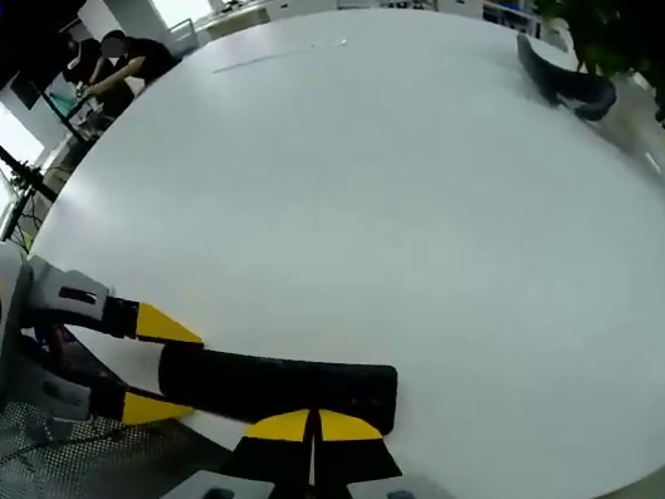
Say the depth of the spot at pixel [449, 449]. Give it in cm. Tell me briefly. Seen from the camera, the spot at pixel [449, 449] lies at a depth of 10.1 cm.
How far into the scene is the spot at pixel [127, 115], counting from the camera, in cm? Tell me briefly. Looking through the camera, the spot at pixel [127, 115] is about 54.9 cm away.
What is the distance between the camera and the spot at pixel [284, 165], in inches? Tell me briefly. In this image, the depth of the spot at pixel [284, 165] is roughly 8.9 in.
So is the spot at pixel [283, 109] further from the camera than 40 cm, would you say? nope
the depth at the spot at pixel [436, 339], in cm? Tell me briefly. Seen from the camera, the spot at pixel [436, 339] lies at a depth of 13.4 cm.
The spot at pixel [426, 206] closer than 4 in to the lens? nope
